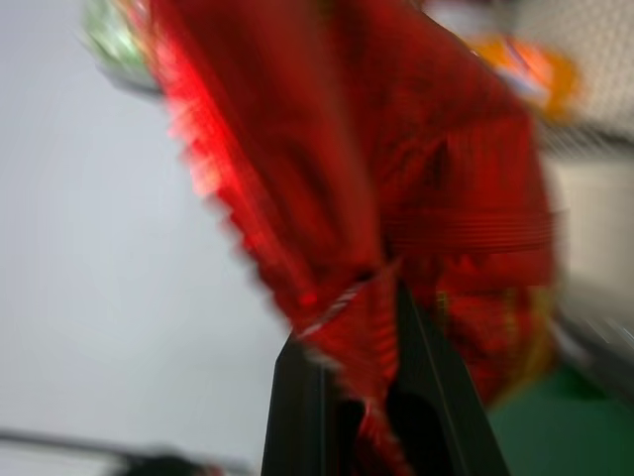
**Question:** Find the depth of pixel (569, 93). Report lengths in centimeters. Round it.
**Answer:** 32cm

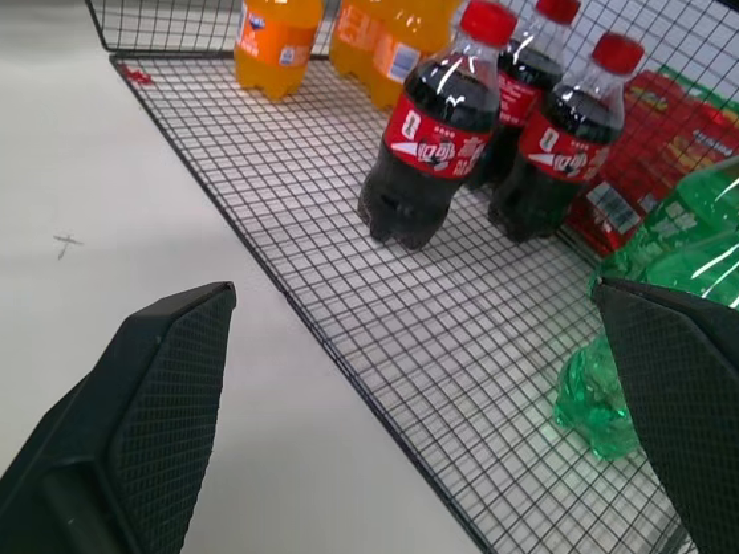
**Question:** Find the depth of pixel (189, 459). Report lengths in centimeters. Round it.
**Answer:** 8cm

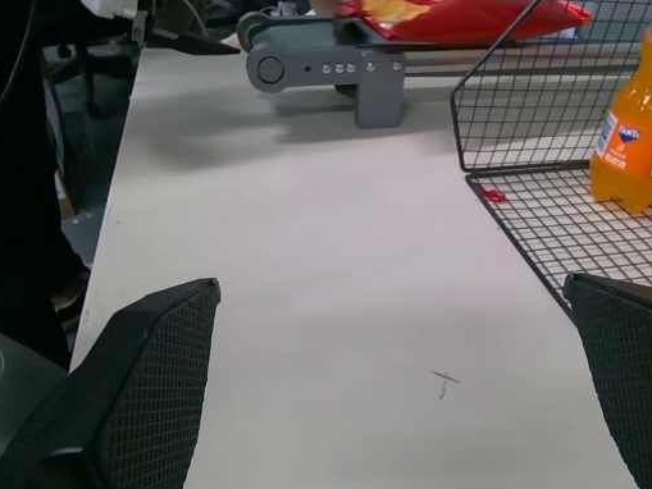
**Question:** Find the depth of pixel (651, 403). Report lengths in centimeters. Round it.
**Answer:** 7cm

